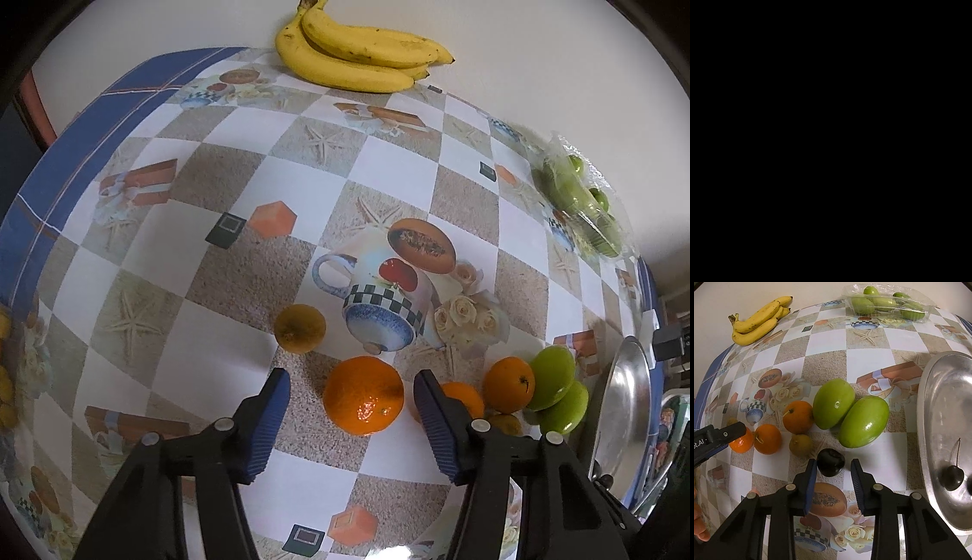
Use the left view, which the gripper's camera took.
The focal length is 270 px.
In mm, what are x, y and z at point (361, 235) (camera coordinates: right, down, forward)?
(8, -44, 173)

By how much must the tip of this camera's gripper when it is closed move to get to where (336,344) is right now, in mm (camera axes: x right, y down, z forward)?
(-7, -11, 21)

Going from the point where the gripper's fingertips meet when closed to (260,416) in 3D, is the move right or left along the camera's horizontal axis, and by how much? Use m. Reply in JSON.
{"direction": "left", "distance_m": 0.029}

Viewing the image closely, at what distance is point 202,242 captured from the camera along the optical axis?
0.498 ft

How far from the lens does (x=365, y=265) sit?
0.167 meters

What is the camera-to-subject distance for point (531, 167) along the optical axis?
25.5 cm

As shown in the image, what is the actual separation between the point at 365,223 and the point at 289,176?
6.7cm

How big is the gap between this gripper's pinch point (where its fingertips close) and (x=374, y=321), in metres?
0.039

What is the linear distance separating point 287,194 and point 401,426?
17.0 cm

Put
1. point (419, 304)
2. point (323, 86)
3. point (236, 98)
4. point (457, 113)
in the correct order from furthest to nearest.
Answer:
point (457, 113), point (323, 86), point (236, 98), point (419, 304)

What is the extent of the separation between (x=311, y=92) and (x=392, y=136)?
0.353ft

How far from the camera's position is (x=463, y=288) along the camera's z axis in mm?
177

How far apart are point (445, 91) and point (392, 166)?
0.231 metres

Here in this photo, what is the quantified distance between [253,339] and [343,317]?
5.3 centimetres

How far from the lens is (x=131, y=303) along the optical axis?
132 millimetres

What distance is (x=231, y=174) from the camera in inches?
6.62

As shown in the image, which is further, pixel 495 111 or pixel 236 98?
pixel 495 111

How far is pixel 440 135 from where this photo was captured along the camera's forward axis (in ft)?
0.743

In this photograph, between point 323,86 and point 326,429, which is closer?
point 326,429

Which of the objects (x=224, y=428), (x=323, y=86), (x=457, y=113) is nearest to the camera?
(x=224, y=428)

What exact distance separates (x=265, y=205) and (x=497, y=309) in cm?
18.4

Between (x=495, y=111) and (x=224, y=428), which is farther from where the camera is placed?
(x=495, y=111)

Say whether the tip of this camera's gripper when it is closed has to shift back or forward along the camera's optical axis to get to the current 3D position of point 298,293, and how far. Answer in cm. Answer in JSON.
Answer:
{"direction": "forward", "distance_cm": 2.4}

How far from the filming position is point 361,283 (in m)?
0.163

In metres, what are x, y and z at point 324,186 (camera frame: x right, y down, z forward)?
(-0.018, -0.085, 0.179)

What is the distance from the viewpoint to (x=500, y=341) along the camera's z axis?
17.1 cm

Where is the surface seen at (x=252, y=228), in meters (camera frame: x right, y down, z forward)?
(-0.064, -0.049, 0.160)
